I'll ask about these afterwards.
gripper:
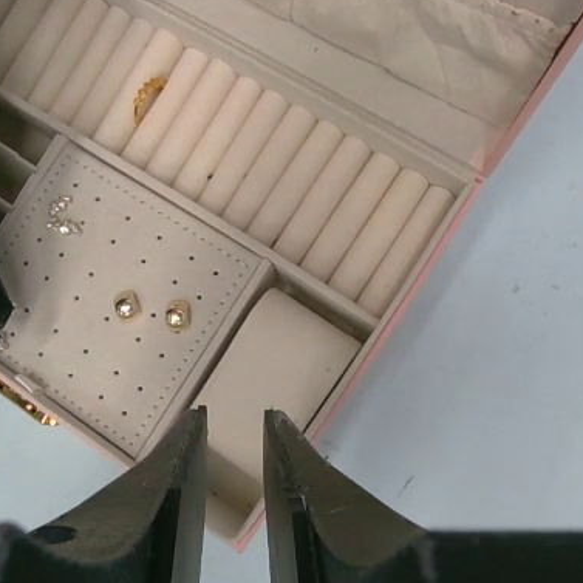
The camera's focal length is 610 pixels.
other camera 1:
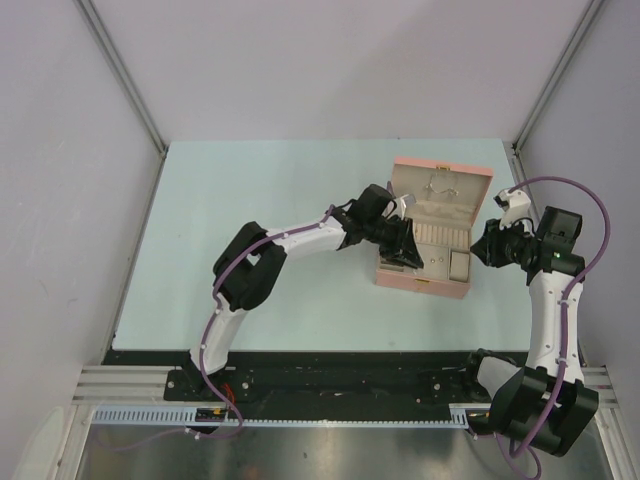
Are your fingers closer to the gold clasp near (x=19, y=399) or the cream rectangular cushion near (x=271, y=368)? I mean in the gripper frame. Between the gold clasp near (x=19, y=399) and the cream rectangular cushion near (x=271, y=368), the end effector is closest to the cream rectangular cushion.
